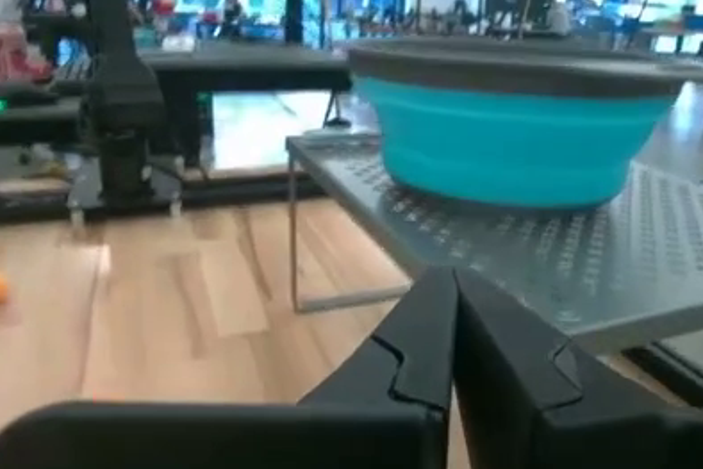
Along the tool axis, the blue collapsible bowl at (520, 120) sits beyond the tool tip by 0.151 meters.
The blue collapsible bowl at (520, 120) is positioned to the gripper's right.
